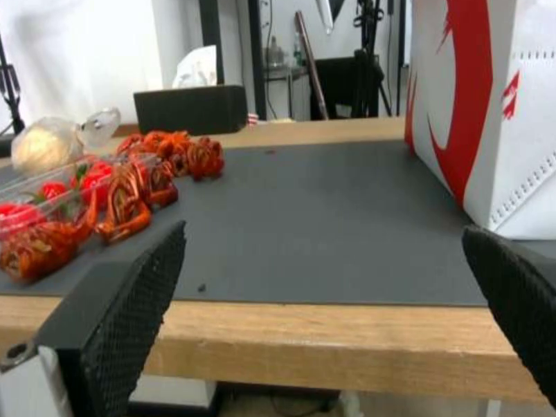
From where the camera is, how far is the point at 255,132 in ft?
2.403

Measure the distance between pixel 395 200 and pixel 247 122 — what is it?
1.872ft

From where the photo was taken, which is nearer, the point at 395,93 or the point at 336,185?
the point at 336,185

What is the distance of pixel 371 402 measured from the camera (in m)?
1.127

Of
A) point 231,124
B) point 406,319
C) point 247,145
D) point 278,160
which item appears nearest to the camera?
point 406,319

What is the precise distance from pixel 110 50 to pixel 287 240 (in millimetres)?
763

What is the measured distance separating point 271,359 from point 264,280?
2.13 inches

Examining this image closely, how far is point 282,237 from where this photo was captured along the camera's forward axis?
281mm

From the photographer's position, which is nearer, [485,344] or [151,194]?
[485,344]

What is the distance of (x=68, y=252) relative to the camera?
0.894 ft

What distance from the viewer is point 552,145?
0.214m

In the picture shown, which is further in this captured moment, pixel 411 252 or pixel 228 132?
pixel 228 132

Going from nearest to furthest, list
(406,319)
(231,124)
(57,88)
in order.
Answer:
(406,319)
(231,124)
(57,88)

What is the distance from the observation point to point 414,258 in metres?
0.229

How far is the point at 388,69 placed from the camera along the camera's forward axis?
2.427 meters

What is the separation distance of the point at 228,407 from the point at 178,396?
0.562 feet

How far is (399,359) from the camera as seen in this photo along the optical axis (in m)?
0.163

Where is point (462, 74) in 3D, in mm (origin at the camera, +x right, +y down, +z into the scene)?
(149, -81, 264)

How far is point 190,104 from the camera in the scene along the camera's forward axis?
2.452 feet

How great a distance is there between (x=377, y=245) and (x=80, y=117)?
924 mm

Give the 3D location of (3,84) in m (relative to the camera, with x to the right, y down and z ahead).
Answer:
(-0.612, -0.208, 0.785)

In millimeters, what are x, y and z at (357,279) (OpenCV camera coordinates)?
(52, 34, 217)

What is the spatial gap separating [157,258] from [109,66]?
883mm
